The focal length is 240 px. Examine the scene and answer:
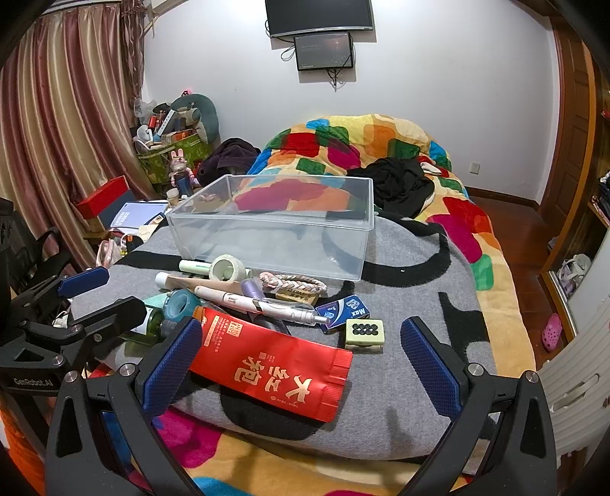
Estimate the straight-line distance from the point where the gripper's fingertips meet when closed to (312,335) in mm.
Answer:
85

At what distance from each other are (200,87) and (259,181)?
188.6cm

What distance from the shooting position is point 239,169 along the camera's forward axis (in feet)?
3.334

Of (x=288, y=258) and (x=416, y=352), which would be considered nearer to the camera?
(x=416, y=352)

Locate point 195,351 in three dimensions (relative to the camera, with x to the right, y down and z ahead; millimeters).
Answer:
(-49, 46, 96)

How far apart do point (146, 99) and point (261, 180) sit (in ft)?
7.466

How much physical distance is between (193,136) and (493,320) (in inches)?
80.60

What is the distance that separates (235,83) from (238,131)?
0.432m

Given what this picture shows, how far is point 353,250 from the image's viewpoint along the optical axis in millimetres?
239

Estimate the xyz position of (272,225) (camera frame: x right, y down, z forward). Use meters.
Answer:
(-0.028, -0.029, 0.244)

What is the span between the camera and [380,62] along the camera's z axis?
1.180 m

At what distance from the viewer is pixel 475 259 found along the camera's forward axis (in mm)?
438

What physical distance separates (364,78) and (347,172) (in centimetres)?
111.7

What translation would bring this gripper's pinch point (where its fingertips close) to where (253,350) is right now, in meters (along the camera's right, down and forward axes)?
(-0.035, 0.035, 0.032)

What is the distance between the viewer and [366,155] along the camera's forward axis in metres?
0.870

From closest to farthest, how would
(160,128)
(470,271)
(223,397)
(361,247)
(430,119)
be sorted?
(223,397) → (361,247) → (470,271) → (430,119) → (160,128)

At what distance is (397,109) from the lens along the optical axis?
140.0cm

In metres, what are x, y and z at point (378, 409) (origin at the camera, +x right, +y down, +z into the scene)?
(0.059, 0.117, 0.142)

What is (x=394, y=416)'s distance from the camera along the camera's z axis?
0.134 metres

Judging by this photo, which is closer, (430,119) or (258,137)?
(430,119)

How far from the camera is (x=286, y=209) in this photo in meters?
0.401

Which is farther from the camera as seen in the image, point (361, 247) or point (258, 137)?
point (258, 137)

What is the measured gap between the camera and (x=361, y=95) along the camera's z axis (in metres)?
1.400

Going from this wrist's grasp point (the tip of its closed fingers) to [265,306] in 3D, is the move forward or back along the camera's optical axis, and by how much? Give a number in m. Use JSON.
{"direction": "forward", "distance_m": 0.052}

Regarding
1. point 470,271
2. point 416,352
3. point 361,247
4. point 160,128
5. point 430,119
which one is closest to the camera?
point 416,352

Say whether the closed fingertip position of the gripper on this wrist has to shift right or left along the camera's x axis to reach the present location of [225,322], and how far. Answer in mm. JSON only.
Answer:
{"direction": "left", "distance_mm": 58}

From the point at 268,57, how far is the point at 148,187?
1442 millimetres
